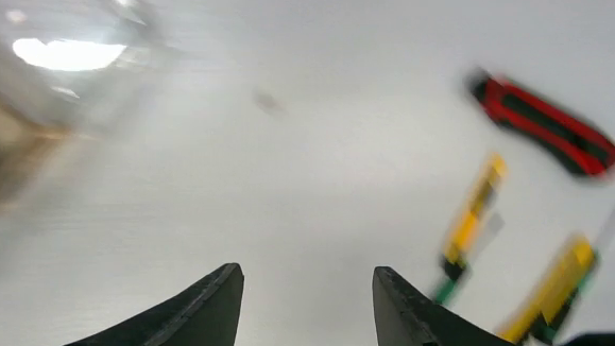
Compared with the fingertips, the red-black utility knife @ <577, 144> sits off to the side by 8.1 in to the right.
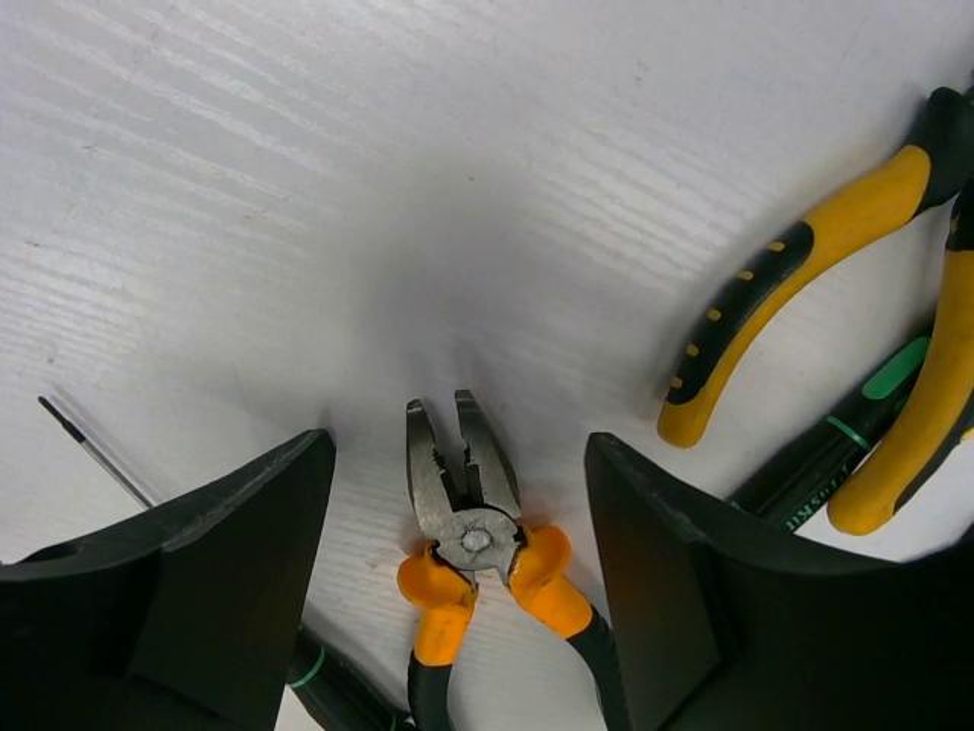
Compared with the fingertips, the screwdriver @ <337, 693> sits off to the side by 1.4 in to the left.
